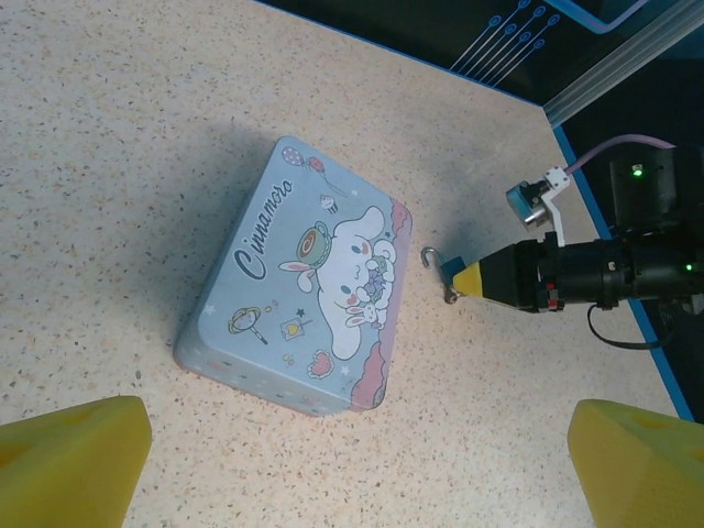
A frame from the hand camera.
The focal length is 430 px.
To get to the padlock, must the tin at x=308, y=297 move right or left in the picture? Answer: right
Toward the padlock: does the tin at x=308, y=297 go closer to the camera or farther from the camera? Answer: farther
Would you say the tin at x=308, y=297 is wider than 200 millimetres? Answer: no
